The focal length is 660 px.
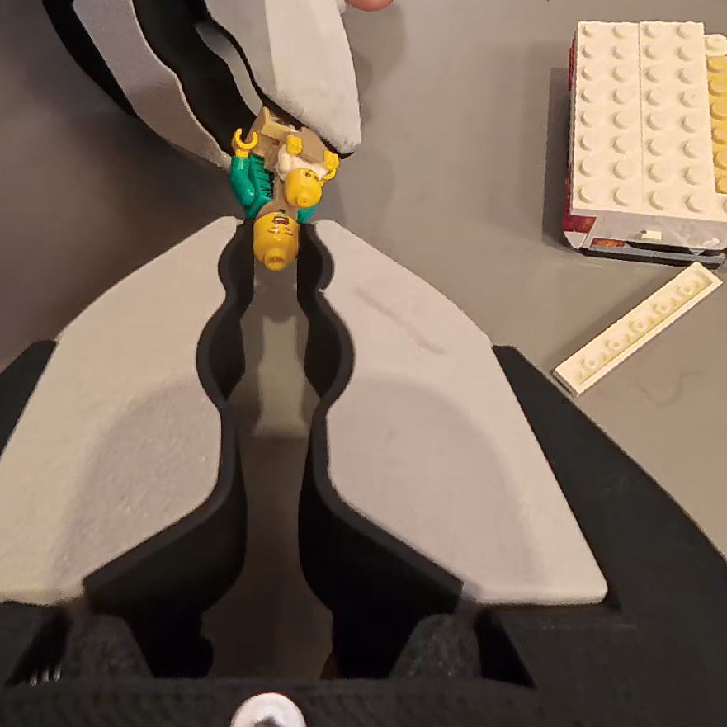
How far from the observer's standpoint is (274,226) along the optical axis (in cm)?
13.2

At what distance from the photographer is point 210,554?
2.90 inches

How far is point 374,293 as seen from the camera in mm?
106

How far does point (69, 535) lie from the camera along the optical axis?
0.068 m

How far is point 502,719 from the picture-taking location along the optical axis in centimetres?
5.6

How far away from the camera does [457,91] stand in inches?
8.28

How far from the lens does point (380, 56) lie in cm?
21.8

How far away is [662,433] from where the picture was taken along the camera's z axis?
17.2 centimetres
